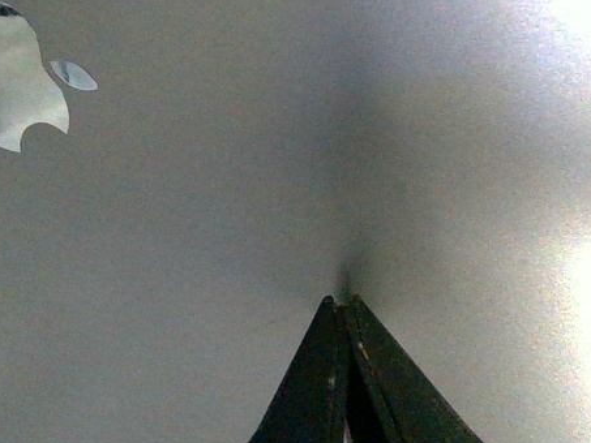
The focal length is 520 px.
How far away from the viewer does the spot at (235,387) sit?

126 mm.

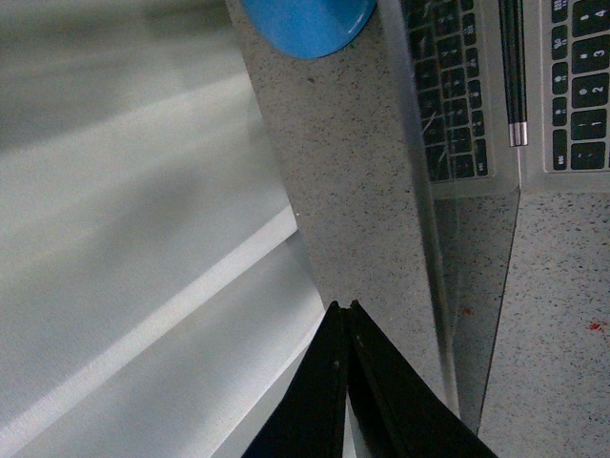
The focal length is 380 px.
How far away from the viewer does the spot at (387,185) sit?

339 mm.

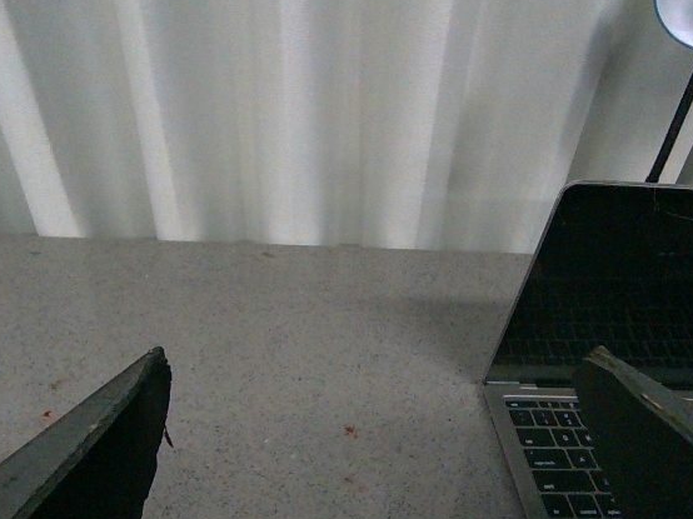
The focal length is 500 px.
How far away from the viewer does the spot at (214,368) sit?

441 mm.

